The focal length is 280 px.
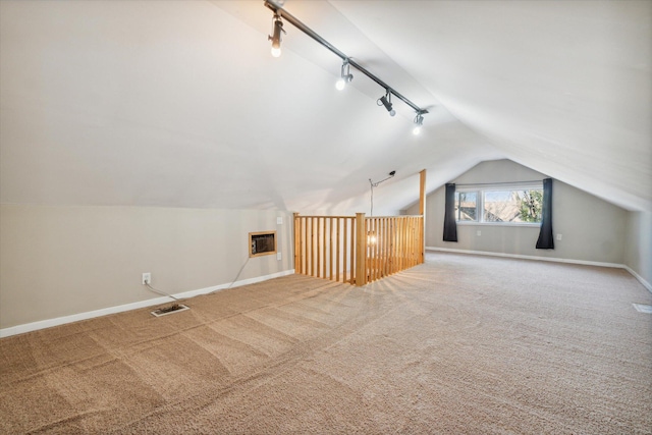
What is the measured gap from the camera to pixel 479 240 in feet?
22.1

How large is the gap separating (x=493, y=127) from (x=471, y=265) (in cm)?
312

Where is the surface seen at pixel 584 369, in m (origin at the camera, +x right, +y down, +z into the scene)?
(1.75, 1.03, 1.87)

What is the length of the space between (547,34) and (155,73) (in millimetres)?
2117

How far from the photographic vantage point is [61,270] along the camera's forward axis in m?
2.53

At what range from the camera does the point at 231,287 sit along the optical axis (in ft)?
12.1

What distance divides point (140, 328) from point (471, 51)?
317cm

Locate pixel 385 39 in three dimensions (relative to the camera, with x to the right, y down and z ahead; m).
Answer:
(0.37, -1.11, 1.71)

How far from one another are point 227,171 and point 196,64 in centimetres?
124

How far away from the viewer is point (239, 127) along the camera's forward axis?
2516mm

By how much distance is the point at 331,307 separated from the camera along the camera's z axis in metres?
2.98

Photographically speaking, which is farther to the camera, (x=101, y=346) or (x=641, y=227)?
(x=641, y=227)

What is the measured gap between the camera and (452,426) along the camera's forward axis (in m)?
1.36

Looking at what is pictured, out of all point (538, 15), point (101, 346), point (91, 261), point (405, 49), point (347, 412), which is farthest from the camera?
point (91, 261)

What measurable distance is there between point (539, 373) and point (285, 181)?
3075 mm

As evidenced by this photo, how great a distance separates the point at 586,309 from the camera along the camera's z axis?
3012 millimetres

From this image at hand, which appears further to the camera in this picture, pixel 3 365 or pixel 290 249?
pixel 290 249

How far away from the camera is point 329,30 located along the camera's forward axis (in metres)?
1.81

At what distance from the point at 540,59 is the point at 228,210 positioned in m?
3.42

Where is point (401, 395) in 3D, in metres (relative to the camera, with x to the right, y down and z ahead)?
(0.43, 1.01, 1.57)

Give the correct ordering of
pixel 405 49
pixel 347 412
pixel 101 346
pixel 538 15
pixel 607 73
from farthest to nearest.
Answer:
pixel 101 346 > pixel 405 49 > pixel 347 412 > pixel 607 73 > pixel 538 15

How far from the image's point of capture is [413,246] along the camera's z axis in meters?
5.35

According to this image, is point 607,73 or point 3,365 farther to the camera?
point 3,365
